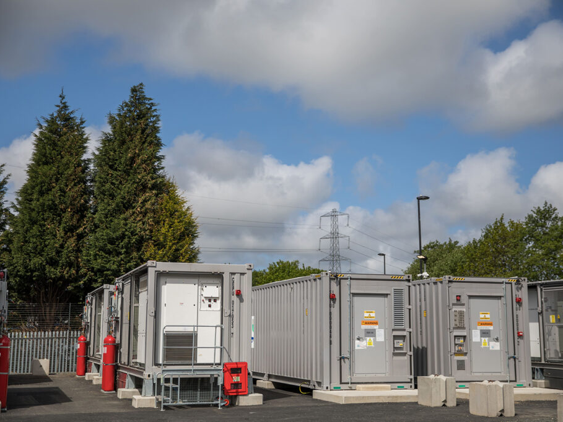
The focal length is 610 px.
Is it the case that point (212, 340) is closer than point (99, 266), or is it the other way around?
point (212, 340)

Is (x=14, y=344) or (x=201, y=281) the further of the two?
(x=14, y=344)

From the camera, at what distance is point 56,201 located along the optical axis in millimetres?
35456

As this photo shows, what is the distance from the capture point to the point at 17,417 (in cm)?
1186

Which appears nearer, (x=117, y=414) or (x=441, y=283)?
(x=117, y=414)

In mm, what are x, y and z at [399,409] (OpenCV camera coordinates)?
(2505, 4216, 12979)

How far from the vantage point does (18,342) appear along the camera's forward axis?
25.7 meters

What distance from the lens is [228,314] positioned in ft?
46.2

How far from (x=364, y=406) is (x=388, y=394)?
1256 millimetres

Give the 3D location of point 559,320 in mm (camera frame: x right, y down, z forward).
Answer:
(7919, 3113, 17417)

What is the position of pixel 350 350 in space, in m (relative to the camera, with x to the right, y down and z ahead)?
(1.72, 3.50, 15.38)

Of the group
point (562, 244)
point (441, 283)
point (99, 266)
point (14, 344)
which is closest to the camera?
point (441, 283)

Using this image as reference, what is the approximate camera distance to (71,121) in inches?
1497

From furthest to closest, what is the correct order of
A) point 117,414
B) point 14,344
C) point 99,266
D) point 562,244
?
1. point 562,244
2. point 99,266
3. point 14,344
4. point 117,414

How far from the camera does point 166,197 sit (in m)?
38.1

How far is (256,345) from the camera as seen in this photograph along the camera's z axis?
19930 mm

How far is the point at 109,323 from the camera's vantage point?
18.7 meters

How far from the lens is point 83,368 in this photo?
23.6 meters

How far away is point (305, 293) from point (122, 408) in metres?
5.40

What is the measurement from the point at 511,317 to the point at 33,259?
26316mm

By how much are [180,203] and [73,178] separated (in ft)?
25.0

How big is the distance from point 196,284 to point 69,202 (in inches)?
953

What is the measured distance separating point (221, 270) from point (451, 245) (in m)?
68.7
